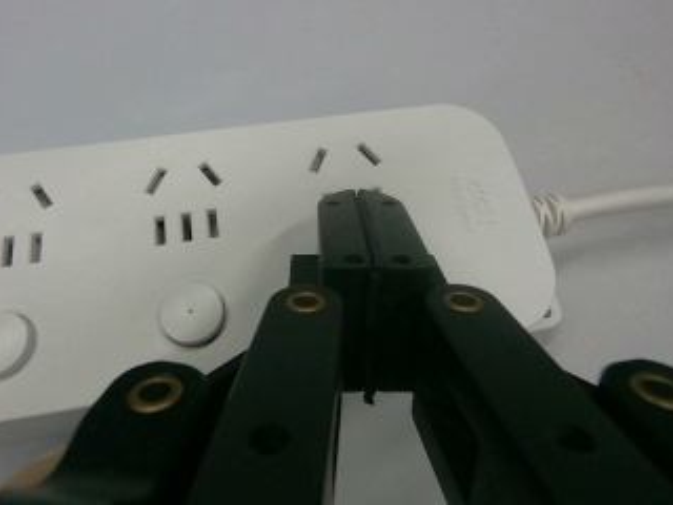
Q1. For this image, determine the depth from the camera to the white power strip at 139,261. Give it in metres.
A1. Around 0.107 m.

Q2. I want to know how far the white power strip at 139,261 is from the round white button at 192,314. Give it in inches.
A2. They're about 0.8 in apart.

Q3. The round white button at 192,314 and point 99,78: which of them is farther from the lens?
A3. Point 99,78.

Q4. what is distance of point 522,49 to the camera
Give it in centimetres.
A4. Estimated at 18.9 cm.

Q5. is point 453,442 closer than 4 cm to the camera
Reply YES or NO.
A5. NO

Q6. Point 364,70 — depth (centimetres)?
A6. 18.0 cm or so.

